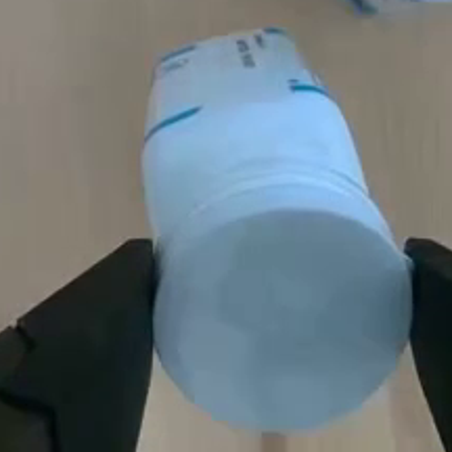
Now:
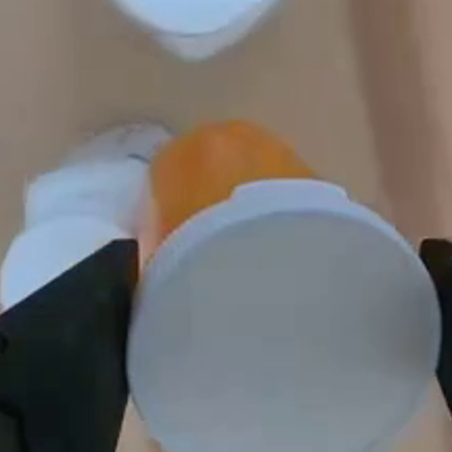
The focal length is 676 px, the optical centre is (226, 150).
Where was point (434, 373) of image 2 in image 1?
on the gripper
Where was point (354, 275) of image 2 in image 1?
moved
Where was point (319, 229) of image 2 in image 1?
moved
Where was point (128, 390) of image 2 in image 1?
on the gripper
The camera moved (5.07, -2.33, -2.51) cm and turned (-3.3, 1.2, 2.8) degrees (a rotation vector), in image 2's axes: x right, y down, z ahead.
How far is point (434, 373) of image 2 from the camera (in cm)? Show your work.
In image 1: it moves with the camera, so can't triangulate
Depth ≈ 9.4 cm
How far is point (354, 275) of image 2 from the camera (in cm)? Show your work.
In image 1: it moved, so can't triangulate
Depth ≈ 8.9 cm
